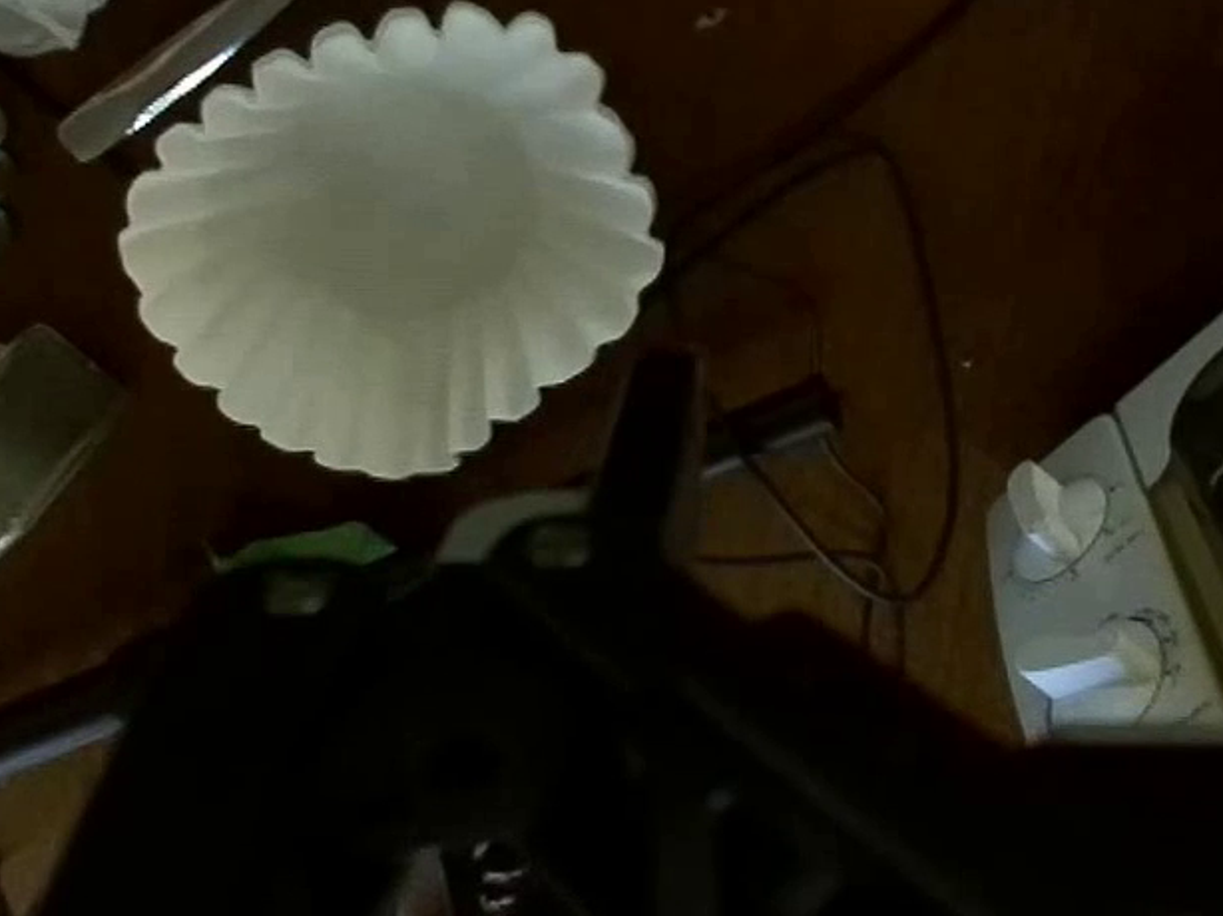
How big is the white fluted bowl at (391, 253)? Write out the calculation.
True size ~ 15.5 cm
Edges: (190, 378), (600, 89)
Apparent size = sqrt((600 - 190)**2 + (378 - 89)**2) = 502 px
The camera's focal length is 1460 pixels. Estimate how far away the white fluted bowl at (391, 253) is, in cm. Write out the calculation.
Depth = focal length * true size / apparent size = 1460 * 15.5 / 502 = 45.1 cm
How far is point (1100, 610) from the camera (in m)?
0.437
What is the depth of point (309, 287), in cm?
48.7
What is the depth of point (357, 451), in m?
0.481
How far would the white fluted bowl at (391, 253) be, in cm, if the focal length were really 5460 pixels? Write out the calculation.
Depth = focal length * true size / apparent size = 5460 * 15.5 / 502 = 168.6 cm
